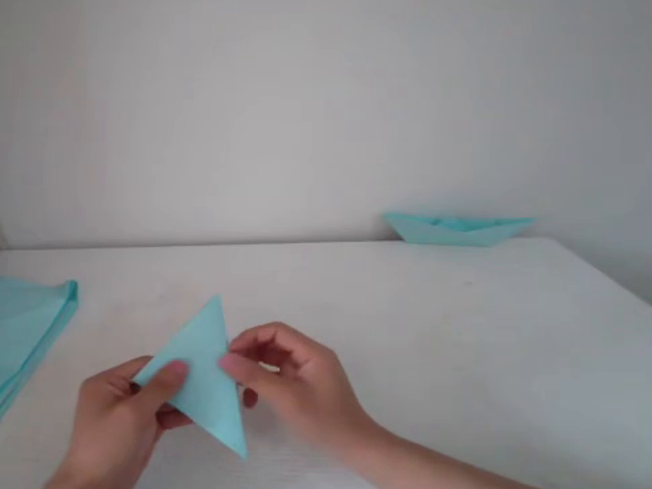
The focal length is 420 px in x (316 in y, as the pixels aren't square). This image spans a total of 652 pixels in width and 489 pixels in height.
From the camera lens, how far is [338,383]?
1.014 feet

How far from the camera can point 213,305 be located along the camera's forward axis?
0.332 meters

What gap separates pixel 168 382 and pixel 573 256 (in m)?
0.579

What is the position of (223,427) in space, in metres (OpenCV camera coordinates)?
(-0.073, 0.171, 0.295)

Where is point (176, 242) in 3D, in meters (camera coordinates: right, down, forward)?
(-0.244, -0.003, 0.652)

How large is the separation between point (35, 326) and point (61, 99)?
18.47 inches

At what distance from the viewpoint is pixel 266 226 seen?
0.645 m

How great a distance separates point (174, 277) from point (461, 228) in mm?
415

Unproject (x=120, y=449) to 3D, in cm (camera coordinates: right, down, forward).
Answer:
(-12.6, 16.9, 24.3)

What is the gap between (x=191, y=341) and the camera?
1.033 feet

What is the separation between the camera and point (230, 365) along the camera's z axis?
1.005 ft

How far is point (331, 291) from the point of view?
52.4 cm

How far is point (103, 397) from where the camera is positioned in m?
0.270

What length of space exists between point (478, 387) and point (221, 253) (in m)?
0.346

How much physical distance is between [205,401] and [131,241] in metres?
0.444

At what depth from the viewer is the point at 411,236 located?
0.668 metres

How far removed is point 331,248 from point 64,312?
0.382 m

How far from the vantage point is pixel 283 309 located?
479mm
